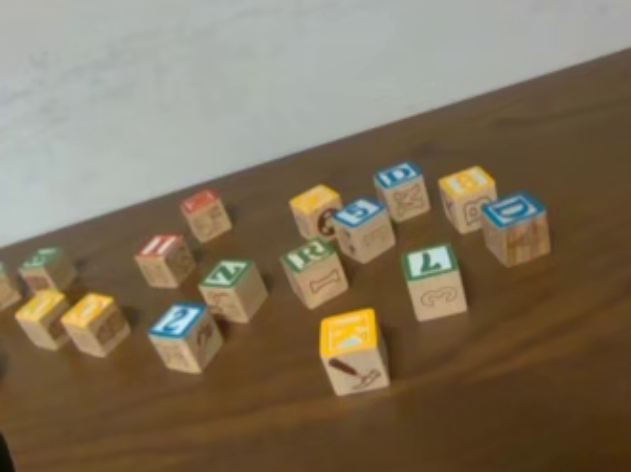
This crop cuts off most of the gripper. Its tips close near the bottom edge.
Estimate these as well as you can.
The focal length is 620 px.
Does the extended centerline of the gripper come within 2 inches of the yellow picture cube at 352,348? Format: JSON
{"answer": false}

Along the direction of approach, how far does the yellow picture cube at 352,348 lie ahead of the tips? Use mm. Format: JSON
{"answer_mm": 196}

